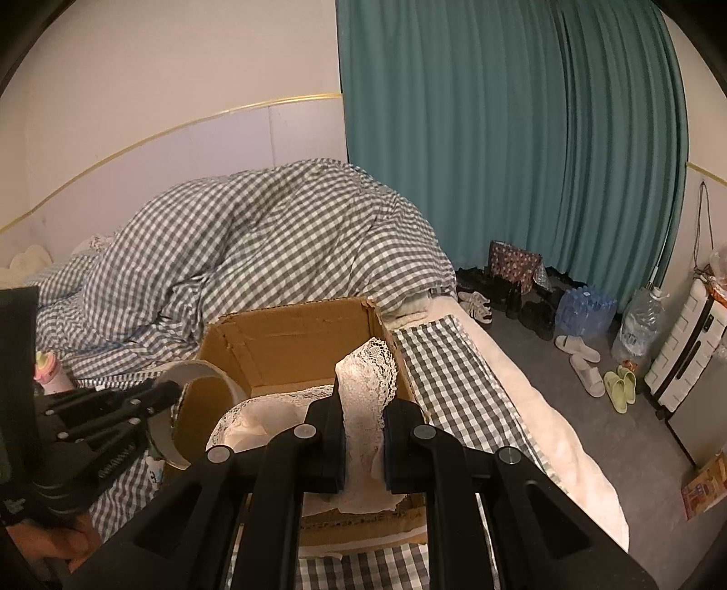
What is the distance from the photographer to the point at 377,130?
116.4 centimetres

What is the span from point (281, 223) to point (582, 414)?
1.31m

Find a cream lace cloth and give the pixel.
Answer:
(368, 372)

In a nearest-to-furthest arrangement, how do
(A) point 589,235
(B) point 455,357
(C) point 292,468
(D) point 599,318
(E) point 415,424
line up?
(C) point 292,468
(E) point 415,424
(B) point 455,357
(D) point 599,318
(A) point 589,235

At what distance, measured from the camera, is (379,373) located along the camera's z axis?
0.364ft

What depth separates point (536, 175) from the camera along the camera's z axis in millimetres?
1464

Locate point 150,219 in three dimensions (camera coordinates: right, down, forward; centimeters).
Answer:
(-39.4, -15.8, 39.1)

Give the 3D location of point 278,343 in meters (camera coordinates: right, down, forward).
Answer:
(-0.119, 0.055, 0.379)

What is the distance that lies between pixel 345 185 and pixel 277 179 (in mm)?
140

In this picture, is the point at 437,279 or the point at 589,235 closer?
the point at 437,279

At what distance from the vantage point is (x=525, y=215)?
1.62 metres

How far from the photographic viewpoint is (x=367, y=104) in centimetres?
107.6

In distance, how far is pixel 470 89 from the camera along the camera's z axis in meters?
1.11

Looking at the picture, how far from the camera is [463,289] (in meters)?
1.66

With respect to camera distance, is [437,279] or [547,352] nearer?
[437,279]

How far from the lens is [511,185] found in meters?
1.49

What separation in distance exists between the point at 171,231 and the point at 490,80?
66.43 inches

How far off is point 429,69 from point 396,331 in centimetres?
136.4
